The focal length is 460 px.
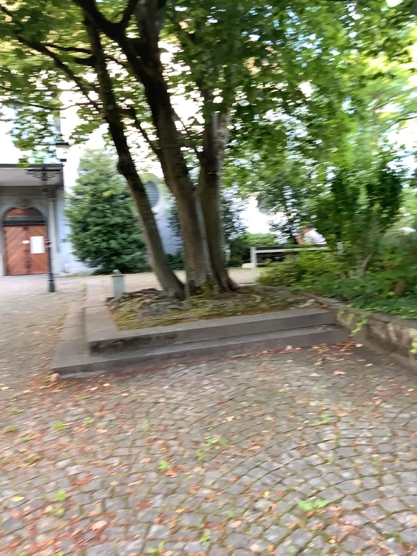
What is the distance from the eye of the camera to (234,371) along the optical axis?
4250 mm

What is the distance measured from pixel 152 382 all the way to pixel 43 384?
981 millimetres

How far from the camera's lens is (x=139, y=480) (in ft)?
8.05

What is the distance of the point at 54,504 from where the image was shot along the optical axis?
7.50ft

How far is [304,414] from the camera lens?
10.3 ft

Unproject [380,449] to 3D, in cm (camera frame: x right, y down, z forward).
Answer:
(96, 99, 257)

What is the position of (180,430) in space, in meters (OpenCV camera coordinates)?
(-0.18, 1.04, 3.04)

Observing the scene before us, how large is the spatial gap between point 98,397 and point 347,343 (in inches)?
101

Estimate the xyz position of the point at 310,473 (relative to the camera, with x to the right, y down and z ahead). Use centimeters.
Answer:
(53, 104, 237)

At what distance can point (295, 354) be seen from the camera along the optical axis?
460cm

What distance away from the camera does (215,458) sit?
2.62 m

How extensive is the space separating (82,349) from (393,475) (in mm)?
3418

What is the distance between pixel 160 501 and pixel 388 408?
5.61ft

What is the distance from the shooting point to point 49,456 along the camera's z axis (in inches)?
109

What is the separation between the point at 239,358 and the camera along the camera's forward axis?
4.65m

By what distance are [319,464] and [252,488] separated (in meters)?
0.41

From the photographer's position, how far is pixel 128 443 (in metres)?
2.89
